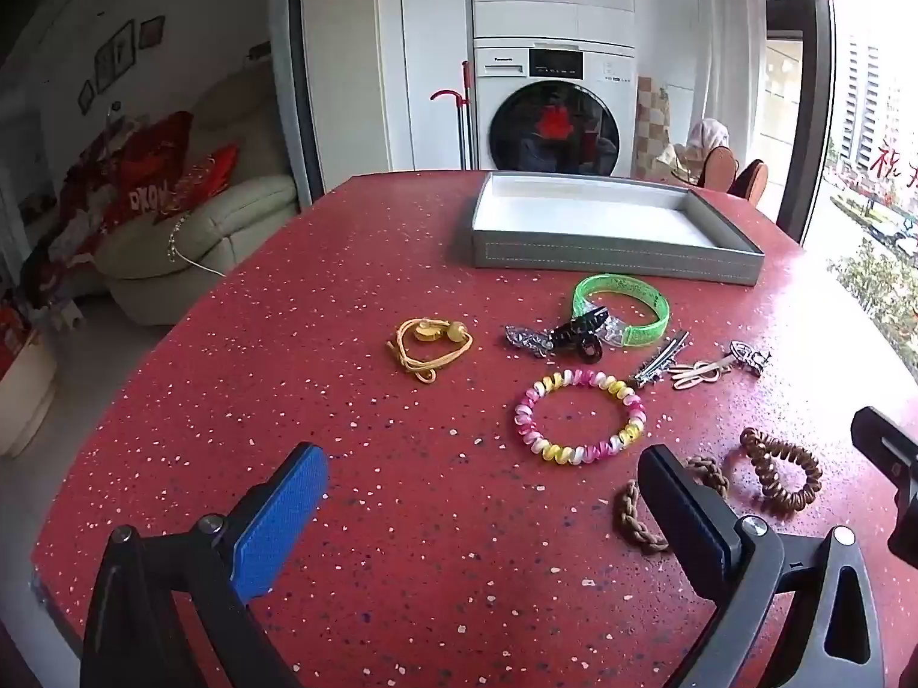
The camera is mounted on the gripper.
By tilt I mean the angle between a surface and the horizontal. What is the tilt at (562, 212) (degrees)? approximately 1°
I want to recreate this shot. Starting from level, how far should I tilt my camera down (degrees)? approximately 40°
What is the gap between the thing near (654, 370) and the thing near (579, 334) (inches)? approximately 1.0 inches
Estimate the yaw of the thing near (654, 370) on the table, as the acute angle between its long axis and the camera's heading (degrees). approximately 57°
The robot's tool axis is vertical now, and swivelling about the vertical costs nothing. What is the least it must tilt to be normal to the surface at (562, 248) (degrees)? approximately 87°
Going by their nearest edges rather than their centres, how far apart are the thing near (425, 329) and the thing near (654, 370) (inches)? approximately 4.1 inches
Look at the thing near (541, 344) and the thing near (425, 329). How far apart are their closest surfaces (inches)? approximately 0.9 inches
